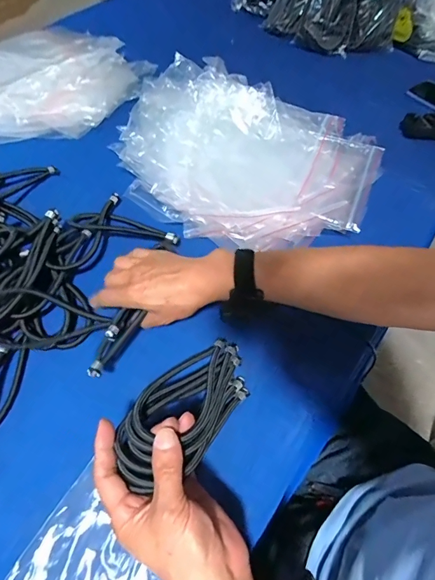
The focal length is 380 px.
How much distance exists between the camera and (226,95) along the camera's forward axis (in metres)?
0.614

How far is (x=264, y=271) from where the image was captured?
15.80 inches

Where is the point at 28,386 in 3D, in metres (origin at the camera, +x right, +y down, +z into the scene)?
(-0.228, 0.117, 0.456)

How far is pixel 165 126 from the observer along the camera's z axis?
0.593m

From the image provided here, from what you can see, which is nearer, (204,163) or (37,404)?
(37,404)

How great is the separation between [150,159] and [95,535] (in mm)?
493

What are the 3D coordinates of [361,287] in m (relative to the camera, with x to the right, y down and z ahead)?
(0.143, -0.003, 0.375)

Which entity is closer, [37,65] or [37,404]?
[37,404]

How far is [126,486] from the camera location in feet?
1.027

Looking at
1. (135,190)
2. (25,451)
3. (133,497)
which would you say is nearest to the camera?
(133,497)

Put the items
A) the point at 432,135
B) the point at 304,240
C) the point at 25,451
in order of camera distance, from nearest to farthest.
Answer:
the point at 25,451 → the point at 304,240 → the point at 432,135

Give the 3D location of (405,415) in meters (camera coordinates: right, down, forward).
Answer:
(0.621, 0.415, 1.246)

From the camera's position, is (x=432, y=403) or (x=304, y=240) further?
(x=432, y=403)

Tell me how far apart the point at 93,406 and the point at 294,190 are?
0.403m

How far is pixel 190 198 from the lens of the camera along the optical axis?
0.548m

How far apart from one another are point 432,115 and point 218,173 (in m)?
0.466

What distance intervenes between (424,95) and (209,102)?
519 mm

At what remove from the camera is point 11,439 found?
426 millimetres

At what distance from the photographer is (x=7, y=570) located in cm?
35.6

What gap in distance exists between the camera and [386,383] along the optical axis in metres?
1.260

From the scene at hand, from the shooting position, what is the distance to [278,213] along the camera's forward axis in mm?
536

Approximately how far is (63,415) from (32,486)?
0.261 ft

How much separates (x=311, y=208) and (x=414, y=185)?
25.0 cm
